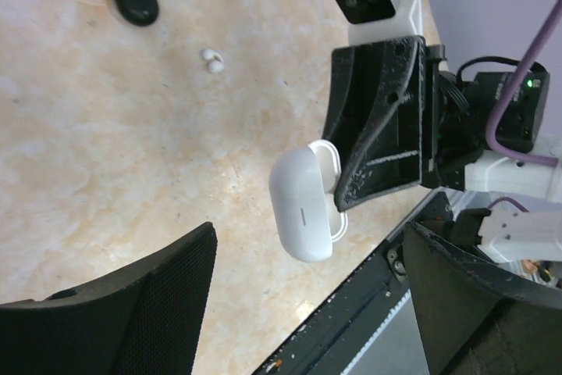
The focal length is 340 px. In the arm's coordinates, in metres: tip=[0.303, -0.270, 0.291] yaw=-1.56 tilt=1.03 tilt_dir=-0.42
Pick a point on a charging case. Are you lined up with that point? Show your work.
Charging case: pixel (306, 172)
Spot straight below the gripper: (168, 209)
Error right in the image ≈ 0.009 m
Error up in the image ≈ 0.028 m
Image right, in the arm's axes = (cos(yaw), sin(yaw)) = (cos(-1.56), sin(-1.56)) = (0.011, -1.000)
Image up, in the arm's axes = (-sin(yaw), cos(yaw)) = (1.000, 0.011)
Move = error right × image right + error up × image up = 0.009 × (0.011, -1.000) + 0.028 × (1.000, 0.011) = (0.028, -0.009) m
New position = tip + move = (0.303, -0.270) + (0.028, -0.009) = (0.331, -0.279) m
Length of the move = √(0.028² + (-0.009)²) = 0.029 m
Lined up (within 0.02 m)? 0.029 ≥ 0.02, so no
